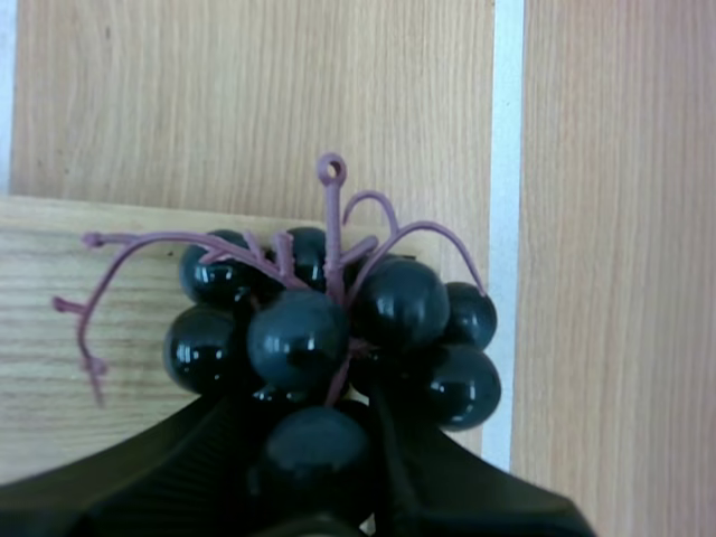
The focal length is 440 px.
**Question:** What's nearer the camera in this picture, the surface at (115,257) or the surface at (452,45)?
1. the surface at (115,257) 2. the surface at (452,45)
**Answer:** 1

**Question:** How much greater is the camera distance to the surface at (686,246) than to the surface at (413,144)?
1. 1.0 inches 2. 0.5 inches
**Answer:** 1

**Question:** how far away is the surface at (88,218) from the surface at (452,45)
1. 8.3 inches 2. 5.1 inches
**Answer:** 2

